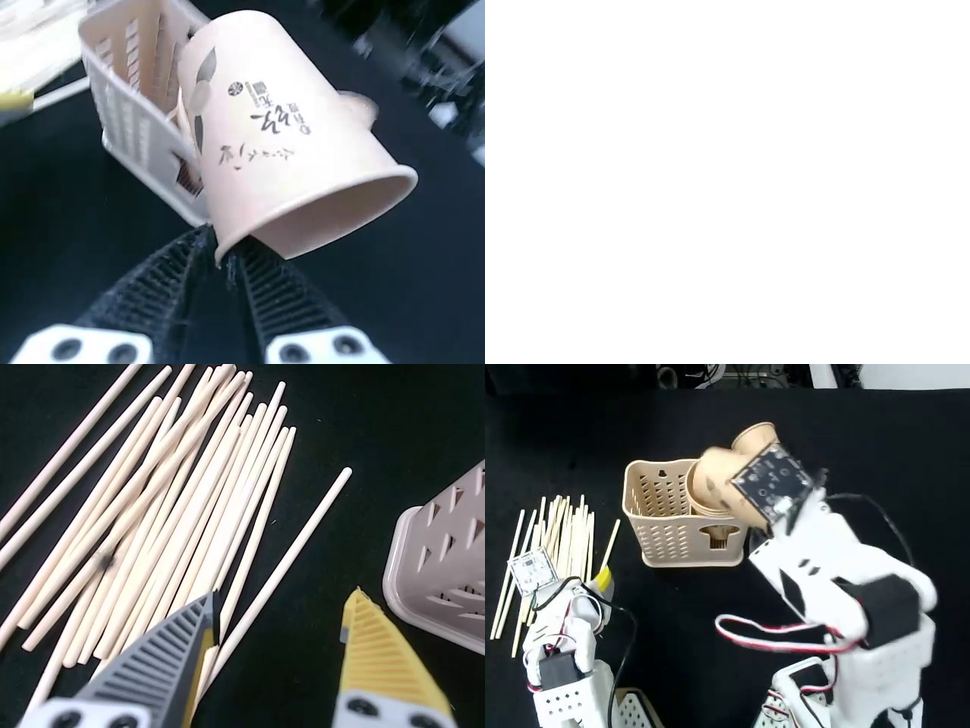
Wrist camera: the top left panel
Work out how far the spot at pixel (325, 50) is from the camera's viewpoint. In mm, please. It's about 427 millimetres away.
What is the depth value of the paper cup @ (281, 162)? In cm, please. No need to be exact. That's 11 centimetres.
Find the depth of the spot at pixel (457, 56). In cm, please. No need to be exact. Estimated at 124 centimetres.
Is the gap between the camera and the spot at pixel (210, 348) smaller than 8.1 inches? No
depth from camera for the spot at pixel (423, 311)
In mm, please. Depth: 375 millimetres.
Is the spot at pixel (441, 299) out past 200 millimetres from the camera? Yes
